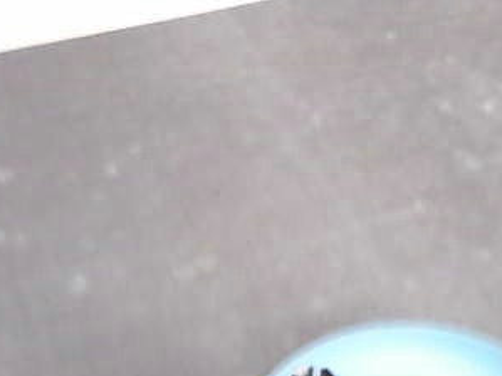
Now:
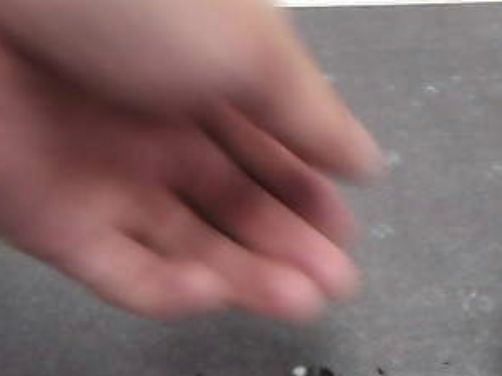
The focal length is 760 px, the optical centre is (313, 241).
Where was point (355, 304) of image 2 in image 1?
out of view
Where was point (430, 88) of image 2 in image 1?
[110, 169]
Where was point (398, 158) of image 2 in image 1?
[85, 283]
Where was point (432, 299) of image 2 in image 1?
out of view
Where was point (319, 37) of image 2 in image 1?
out of view
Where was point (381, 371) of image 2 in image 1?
out of view
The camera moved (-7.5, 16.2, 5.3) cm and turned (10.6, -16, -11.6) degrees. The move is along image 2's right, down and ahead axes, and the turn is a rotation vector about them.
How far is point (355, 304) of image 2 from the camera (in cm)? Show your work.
Same point in image 1: out of view, so can't triangulate
Depth ≈ 35.2 cm
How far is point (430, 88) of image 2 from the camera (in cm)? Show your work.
Same point in image 1: (110, 169)
Lens distortion: small
With the camera's turn undone = (110, 169) rotated by (-10.6, 16, 11.6) degrees = (330, 293)
Parallax in y = 293 − 88 = 205 px
Pixels from centre = 293 − 241 = 52 px
Depth = (focal length × move down − pixels from centre × move ahead) / parallax = (760 × 16.2 − 52 × 5.3) / 205 = (12312 − 275.6) / 205 = 12036.4 / 205 = 58.7 cm
